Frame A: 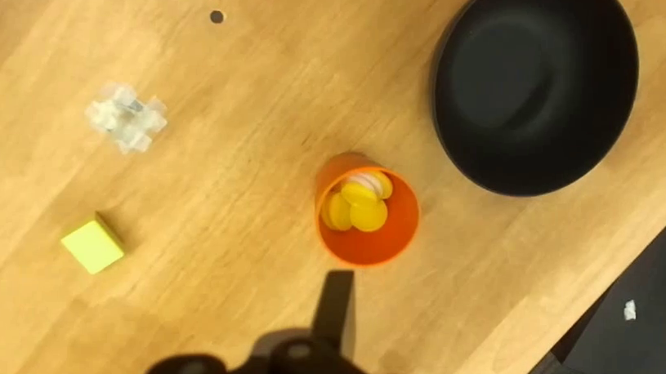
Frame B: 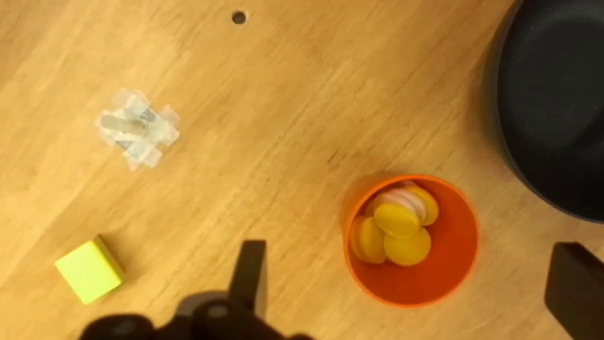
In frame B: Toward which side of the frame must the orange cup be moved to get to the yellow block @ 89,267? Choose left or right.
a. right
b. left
b.
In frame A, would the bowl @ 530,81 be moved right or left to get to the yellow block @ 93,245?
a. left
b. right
a.
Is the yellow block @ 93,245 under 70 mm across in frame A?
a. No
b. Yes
b.
